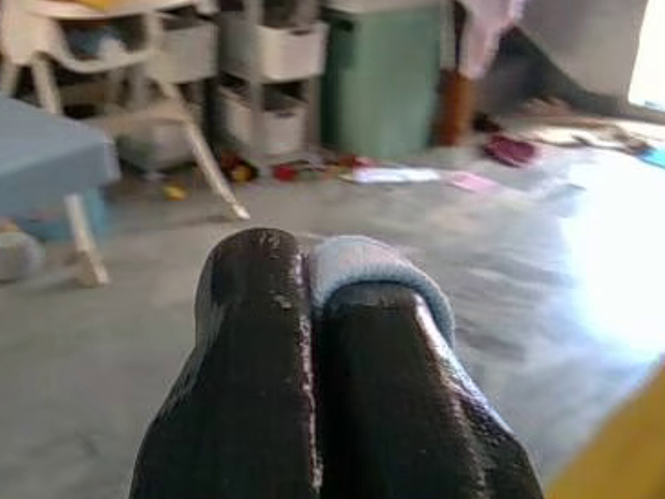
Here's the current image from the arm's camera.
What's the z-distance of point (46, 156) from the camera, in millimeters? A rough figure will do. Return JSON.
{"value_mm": 639}
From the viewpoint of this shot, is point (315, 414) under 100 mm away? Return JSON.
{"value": true}
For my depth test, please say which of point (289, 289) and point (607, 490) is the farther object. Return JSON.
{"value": "point (607, 490)"}
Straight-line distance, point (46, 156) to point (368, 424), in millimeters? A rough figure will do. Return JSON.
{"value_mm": 636}
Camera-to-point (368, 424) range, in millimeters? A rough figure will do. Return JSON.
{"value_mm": 65}
